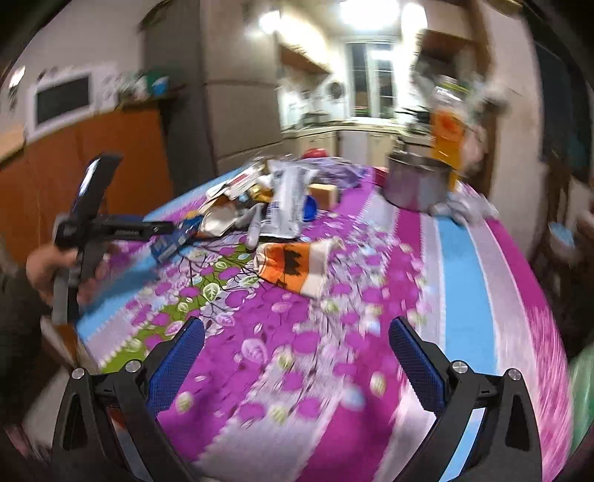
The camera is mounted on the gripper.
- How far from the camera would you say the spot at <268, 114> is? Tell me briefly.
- Estimated at 107.3cm.
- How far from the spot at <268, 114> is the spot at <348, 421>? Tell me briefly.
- ~130.2cm
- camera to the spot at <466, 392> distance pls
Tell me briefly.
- Roughly 4.9cm.
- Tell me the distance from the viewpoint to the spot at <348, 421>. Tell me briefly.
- About 13.0cm from the camera.
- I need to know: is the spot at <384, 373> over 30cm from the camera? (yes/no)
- No
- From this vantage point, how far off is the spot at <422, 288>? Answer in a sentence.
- I'd say 23.4cm.
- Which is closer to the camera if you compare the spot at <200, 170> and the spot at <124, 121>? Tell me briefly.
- Closer: the spot at <124, 121>
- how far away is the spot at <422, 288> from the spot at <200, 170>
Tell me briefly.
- Roughly 103.5cm in a straight line.
